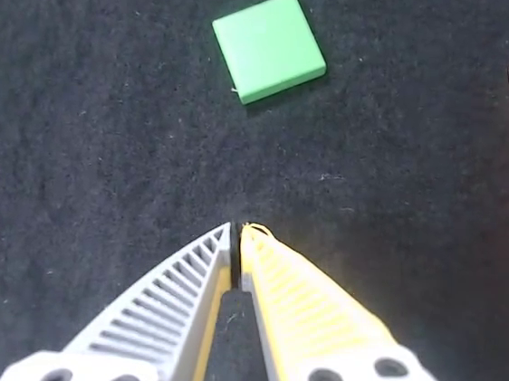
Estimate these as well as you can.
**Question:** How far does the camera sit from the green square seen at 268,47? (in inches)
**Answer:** Depth: 6.2 inches.

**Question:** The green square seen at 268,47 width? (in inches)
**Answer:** Around 1.4 inches, I'd say.

